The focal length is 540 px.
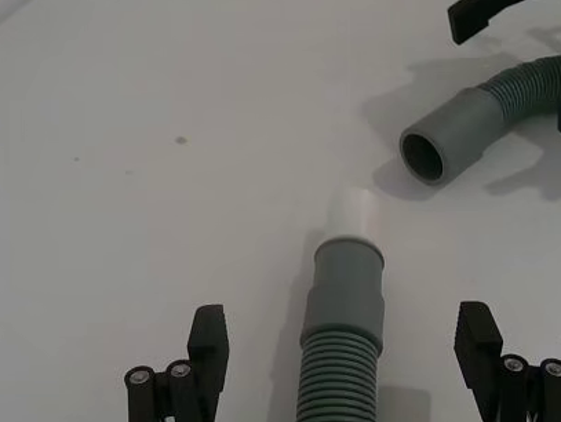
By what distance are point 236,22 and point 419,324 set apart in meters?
0.232

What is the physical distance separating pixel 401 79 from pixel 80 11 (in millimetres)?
196

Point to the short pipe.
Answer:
(339, 360)

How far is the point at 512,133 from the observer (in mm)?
279

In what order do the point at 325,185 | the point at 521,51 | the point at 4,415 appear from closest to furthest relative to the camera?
the point at 4,415 → the point at 325,185 → the point at 521,51

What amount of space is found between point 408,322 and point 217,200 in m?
0.093

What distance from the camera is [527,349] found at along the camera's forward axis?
18.2 cm

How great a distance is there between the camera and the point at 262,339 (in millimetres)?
181

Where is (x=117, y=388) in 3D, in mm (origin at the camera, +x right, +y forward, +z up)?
(-50, 168, -55)

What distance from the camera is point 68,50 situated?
31.2cm

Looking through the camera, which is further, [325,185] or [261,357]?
[325,185]

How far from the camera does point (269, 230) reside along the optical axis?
219mm

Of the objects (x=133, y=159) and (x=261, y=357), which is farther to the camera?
(x=133, y=159)

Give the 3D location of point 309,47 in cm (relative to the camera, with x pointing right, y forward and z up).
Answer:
(1.8, 32.9, 9.6)

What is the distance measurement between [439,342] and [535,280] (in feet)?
0.179

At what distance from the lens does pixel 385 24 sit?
14.21 inches

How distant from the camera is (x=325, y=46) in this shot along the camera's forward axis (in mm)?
332

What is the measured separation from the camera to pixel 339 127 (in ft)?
0.900
